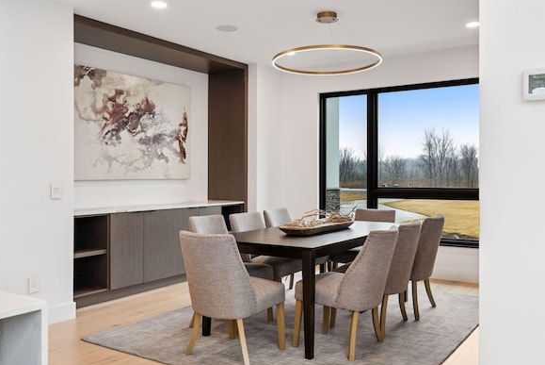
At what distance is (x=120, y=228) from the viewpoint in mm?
4927

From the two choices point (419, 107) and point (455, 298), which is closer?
point (455, 298)

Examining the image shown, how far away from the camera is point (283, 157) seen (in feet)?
23.5

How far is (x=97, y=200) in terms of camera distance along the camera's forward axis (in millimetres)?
5422

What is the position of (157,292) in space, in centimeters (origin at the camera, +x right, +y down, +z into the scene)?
(-116, 111, 532)

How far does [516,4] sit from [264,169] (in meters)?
5.06

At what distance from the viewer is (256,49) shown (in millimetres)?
5925

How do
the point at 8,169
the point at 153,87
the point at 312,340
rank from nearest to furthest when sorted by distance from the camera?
the point at 312,340 < the point at 8,169 < the point at 153,87

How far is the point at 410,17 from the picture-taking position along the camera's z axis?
15.6 ft

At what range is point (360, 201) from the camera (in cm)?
669

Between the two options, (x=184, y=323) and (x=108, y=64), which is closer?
(x=184, y=323)

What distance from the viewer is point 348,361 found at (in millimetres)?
3277

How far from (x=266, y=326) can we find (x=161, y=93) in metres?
3.20

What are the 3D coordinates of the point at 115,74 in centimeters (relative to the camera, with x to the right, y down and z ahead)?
(-164, -112, 552)

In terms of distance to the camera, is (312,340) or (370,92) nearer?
(312,340)

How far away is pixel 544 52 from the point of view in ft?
5.91

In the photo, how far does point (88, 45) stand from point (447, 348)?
14.2 ft

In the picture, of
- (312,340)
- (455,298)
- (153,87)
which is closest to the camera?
(312,340)

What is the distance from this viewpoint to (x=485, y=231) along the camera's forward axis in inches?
75.2

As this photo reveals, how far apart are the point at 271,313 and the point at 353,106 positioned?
343 cm

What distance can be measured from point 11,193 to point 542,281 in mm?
3637

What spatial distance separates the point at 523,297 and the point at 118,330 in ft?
9.94

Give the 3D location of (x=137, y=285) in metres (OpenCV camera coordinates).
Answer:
(-1.34, 1.02, 5.26)
